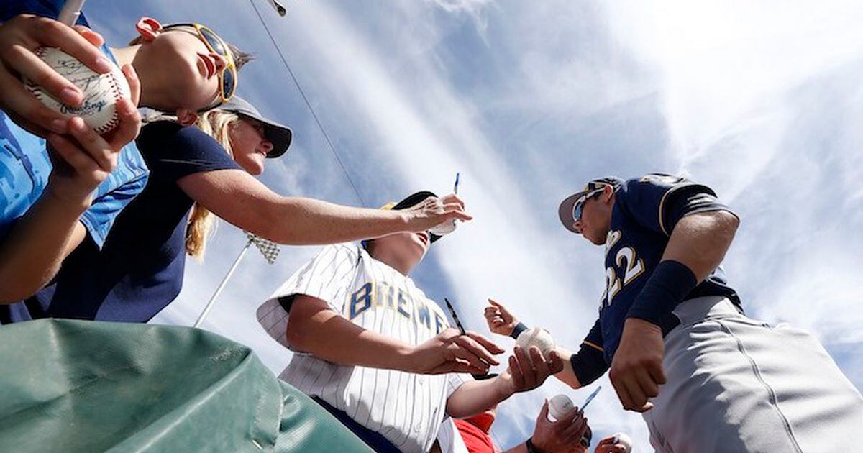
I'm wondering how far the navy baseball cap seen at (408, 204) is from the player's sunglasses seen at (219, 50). 70.2 cm
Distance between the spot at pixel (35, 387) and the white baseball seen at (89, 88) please 25.4 cm
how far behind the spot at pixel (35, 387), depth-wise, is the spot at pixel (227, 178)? 41.4 cm
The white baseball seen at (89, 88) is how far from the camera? 54.2 cm
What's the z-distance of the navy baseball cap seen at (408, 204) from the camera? 143.2 cm
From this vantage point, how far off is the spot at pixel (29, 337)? 40.2 cm
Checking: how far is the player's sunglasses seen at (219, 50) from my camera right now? 77.3 cm
